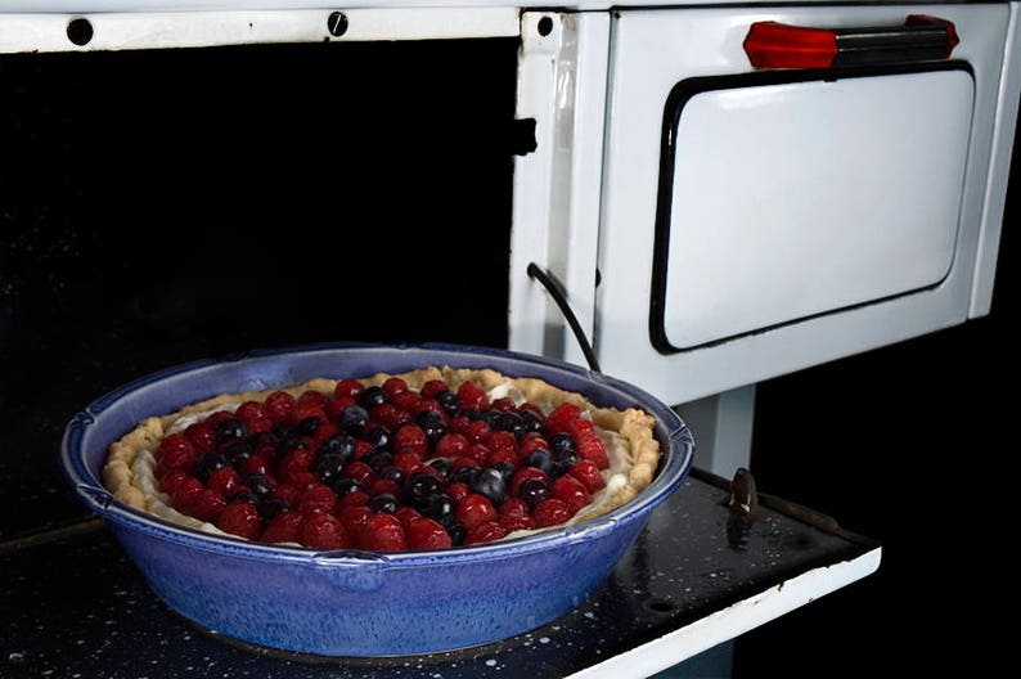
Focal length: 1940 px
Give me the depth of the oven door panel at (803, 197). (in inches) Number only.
42.4
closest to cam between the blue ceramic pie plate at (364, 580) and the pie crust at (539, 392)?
blue ceramic pie plate
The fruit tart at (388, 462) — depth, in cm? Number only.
86.2
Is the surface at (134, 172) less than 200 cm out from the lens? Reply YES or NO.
YES
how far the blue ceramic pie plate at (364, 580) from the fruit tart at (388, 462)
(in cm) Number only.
10.5
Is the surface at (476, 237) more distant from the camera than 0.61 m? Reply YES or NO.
YES
